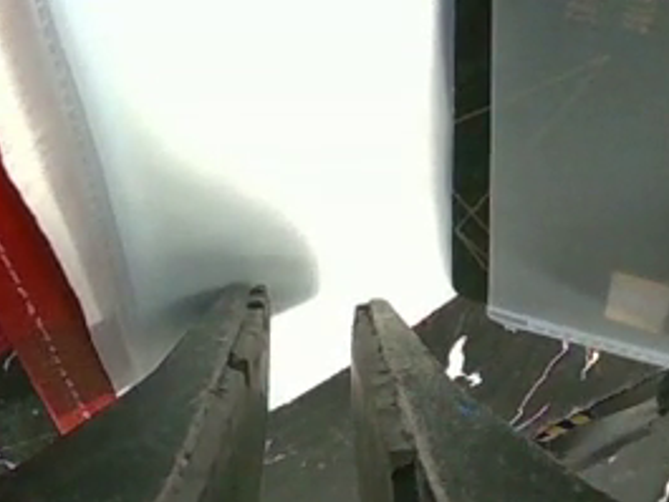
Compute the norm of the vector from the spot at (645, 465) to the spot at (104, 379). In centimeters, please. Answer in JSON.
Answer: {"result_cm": 20.8}
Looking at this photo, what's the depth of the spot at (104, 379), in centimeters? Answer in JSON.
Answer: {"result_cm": 14.2}
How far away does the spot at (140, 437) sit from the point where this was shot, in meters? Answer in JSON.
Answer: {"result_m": 0.093}
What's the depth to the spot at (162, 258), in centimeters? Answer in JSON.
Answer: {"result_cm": 13.2}
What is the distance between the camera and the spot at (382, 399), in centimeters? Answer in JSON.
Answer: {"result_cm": 10.7}
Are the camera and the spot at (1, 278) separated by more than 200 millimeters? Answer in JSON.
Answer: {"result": false}
